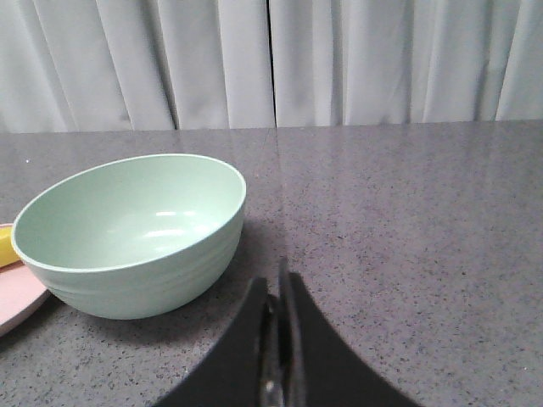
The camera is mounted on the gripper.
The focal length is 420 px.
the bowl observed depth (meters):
0.458
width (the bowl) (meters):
0.164
